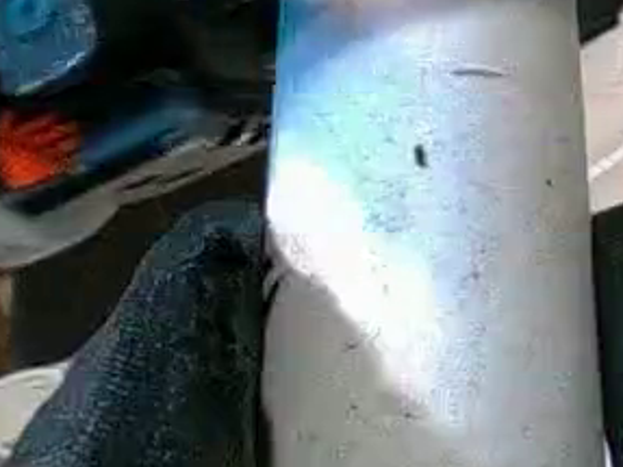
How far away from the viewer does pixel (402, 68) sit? 98mm
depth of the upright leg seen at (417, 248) 91mm
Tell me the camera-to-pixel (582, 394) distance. 90mm
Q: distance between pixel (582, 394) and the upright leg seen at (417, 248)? 23mm
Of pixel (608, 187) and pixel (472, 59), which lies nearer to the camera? Pixel (472, 59)
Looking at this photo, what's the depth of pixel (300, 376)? 90mm
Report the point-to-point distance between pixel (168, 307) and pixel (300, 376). 16mm
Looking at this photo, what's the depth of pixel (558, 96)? 101mm
